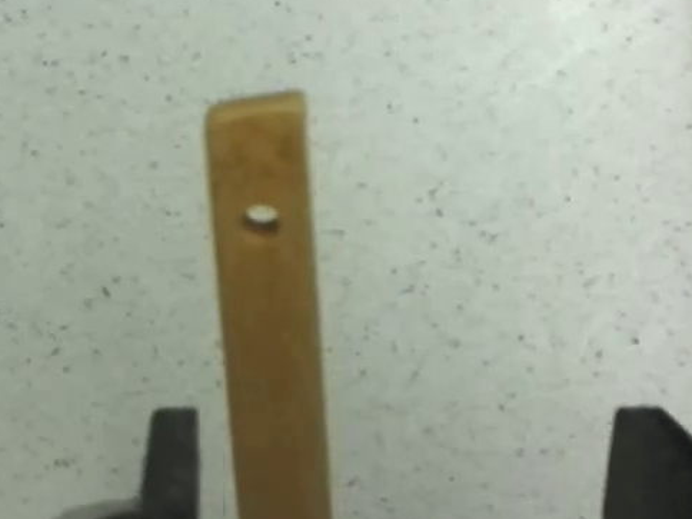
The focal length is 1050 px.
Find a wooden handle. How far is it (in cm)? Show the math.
Location: (260, 216)
Edges: (226, 373), (320, 367)
Size in the image = √((320 − 226)² + (373 − 367)²) = 94 px
Real size ≈ 1.3 cm
Depth = focal length × real size / size in the image = 1050 × 1.3 / 94 = 14.5 cm
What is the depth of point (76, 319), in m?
0.300
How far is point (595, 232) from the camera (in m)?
0.280
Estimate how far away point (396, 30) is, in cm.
28.8
